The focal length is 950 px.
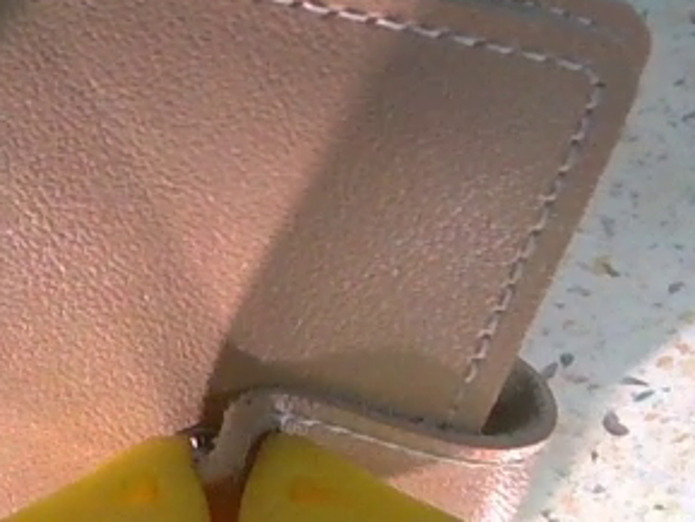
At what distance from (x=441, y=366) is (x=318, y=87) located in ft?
0.102

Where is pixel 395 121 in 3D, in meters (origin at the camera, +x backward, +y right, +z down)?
(-0.079, 0.004, -0.012)

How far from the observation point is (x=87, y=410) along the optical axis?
0.091 m

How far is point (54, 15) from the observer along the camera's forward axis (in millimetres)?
69

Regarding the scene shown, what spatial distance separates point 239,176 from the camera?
7.9cm

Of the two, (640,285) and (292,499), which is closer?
(292,499)

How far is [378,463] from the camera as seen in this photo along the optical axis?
9.6cm

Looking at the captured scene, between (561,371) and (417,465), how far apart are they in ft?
0.090

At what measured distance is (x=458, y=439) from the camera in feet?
0.317

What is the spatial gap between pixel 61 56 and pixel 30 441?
0.041 m

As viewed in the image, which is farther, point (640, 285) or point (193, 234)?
point (640, 285)

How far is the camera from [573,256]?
0.108 m

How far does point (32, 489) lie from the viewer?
0.096m

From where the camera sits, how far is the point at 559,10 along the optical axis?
0.256ft

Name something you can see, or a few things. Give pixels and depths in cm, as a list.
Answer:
- closure strap [405,424]: 9.5 cm

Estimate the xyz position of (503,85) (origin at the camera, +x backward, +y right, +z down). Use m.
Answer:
(-0.079, 0.013, -0.015)

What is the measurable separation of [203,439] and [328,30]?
4.3 centimetres
